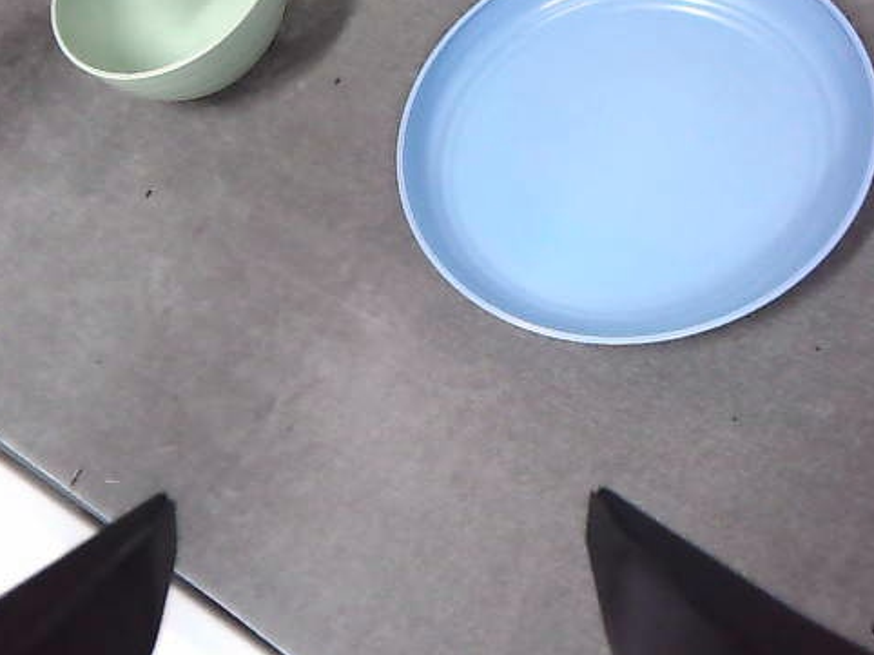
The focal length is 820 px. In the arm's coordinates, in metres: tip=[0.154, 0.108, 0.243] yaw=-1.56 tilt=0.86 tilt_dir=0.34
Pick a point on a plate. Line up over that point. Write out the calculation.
Plate: at (639, 136)
Spot straight below the gripper: (579, 627)
Offset right in the image ≈ 0.046 m
Offset up in the image ≈ 0.209 m
Image right, in the arm's axes = (cos(yaw), sin(yaw)) = (cos(-1.56), sin(-1.56)) = (0.011, -1.000)
Image up, in the arm's axes = (-sin(yaw), cos(yaw)) = (1.000, 0.011)
Move = offset right × image right + offset up × image up = 0.046 × (0.011, -1.000) + 0.209 × (1.000, 0.011) = (0.210, -0.044) m
New position = tip + move = (0.154, 0.108) + (0.210, -0.044) = (0.364, 0.064) m
Length of the move = √(0.210² + (-0.044)²) = 0.215 m
Lined up to begin with (within 0.02 m)? 0.215 ≥ 0.02, so no
